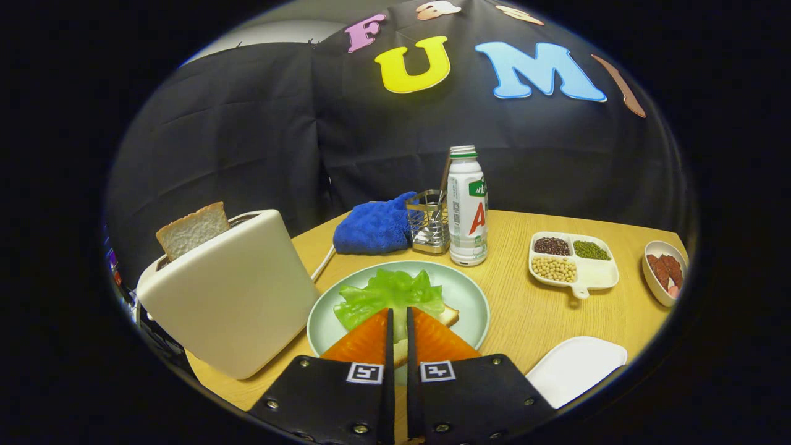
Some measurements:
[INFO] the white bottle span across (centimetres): 5.3
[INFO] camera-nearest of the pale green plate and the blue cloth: pale green plate
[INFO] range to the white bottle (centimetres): 24.8
